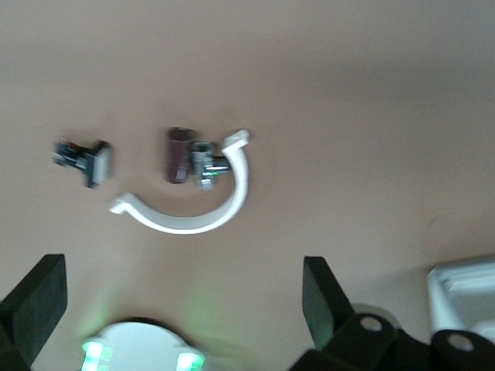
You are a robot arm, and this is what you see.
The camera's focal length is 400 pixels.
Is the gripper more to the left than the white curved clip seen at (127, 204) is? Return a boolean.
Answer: false
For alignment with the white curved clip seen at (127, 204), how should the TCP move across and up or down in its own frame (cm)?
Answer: left 9.5 centimetres and down 6.6 centimetres
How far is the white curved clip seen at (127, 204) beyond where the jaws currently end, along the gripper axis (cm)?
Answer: ~33.8 centimetres
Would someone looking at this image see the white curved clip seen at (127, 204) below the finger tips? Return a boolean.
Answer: false
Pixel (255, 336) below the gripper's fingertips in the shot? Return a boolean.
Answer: true
